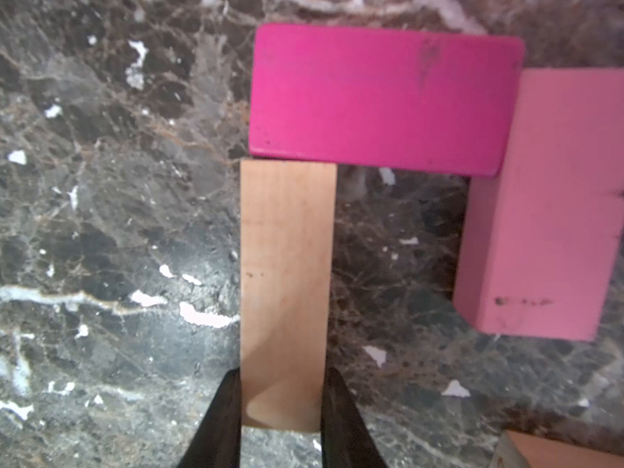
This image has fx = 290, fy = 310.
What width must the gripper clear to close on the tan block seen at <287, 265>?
roughly 24 mm
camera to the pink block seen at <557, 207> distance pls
roughly 68 mm
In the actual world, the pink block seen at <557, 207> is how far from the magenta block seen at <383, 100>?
roughly 48 mm
